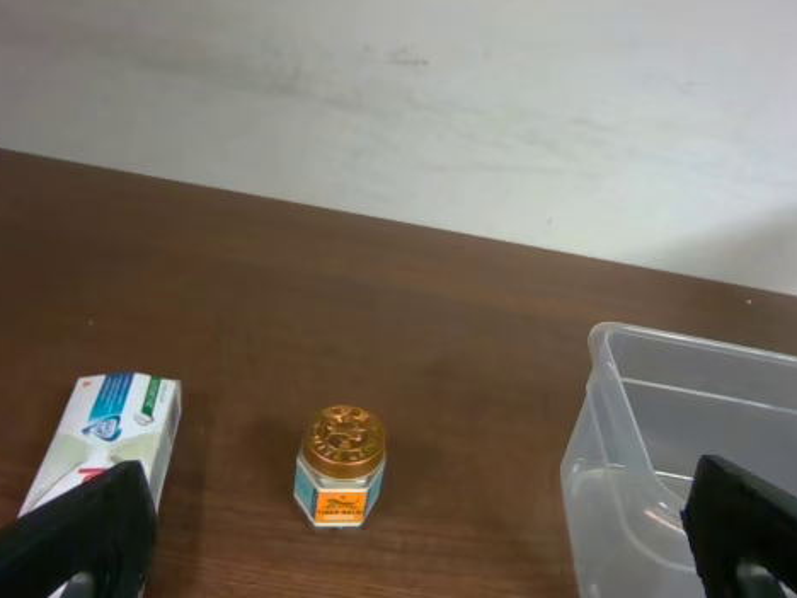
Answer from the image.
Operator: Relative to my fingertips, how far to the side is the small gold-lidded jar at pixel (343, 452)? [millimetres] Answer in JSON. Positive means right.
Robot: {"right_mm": -38}
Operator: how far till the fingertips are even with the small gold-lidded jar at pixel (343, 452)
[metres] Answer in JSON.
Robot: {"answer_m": 0.126}
